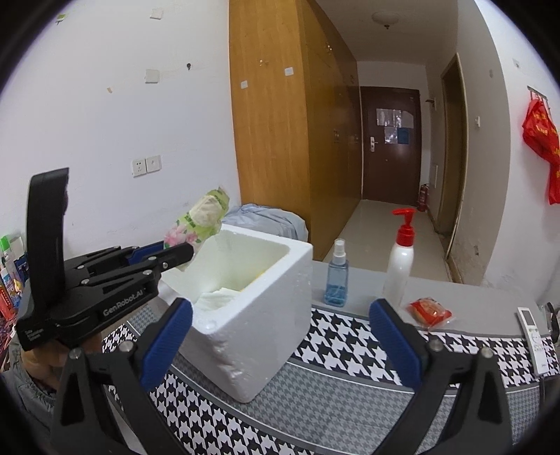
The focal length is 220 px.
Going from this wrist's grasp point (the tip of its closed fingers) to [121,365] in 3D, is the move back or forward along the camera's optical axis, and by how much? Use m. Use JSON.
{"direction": "back", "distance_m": 0.080}

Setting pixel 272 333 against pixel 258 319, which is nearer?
pixel 258 319

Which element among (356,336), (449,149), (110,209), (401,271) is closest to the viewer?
(401,271)

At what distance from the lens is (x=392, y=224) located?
8.284ft

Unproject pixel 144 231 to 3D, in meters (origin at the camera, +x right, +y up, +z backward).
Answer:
(-0.735, 0.037, -0.991)

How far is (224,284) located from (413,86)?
3960mm

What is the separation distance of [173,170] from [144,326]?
1010mm

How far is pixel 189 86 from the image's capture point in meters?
1.01

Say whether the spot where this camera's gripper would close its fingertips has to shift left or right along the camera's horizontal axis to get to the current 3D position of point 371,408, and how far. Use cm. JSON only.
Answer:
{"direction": "right", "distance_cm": 11.5}

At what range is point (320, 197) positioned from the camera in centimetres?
159.9

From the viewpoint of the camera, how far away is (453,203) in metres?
1.94

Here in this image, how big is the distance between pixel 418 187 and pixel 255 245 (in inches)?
146.90

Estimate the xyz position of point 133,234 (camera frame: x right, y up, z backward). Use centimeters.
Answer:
(-77.1, 1.7, -93.5)

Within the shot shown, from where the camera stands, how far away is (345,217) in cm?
255.5

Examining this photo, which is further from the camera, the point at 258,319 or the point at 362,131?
the point at 362,131

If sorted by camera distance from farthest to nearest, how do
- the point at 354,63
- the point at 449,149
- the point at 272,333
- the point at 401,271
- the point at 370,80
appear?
the point at 370,80 > the point at 354,63 > the point at 449,149 > the point at 401,271 > the point at 272,333

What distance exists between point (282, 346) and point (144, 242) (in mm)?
1068

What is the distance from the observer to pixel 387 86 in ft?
8.43

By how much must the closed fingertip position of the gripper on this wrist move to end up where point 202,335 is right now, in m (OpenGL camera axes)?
(-0.062, -0.041, -0.020)

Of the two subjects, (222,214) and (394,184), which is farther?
(394,184)

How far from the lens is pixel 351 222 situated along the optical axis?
106.37 inches

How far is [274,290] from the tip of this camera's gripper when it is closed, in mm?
79

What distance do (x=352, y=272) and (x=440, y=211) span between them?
2504 mm

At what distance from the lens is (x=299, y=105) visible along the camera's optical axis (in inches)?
45.56

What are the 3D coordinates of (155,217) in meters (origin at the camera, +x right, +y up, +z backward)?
(-0.692, 0.116, -1.050)

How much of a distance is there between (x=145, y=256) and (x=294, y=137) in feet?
4.32

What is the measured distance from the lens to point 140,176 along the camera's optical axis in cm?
91.5
